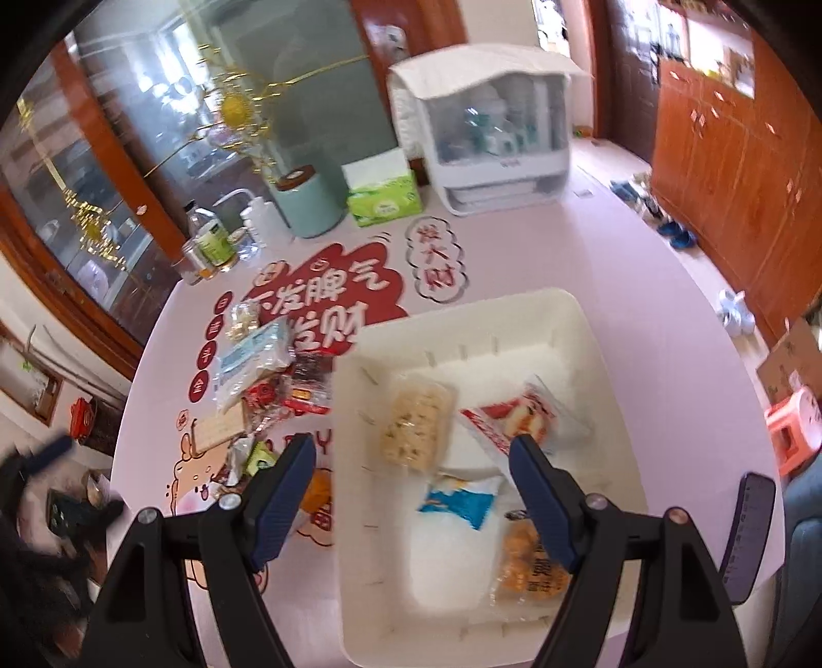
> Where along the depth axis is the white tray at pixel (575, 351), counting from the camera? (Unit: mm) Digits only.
289
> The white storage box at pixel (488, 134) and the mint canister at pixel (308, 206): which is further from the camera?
mint canister
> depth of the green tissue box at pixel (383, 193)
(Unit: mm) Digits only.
526
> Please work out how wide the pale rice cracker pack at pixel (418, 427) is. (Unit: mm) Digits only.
63
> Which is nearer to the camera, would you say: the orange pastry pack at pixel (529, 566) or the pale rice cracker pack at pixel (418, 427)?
orange pastry pack
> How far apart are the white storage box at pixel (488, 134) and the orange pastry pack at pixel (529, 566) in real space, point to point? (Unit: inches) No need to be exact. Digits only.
22
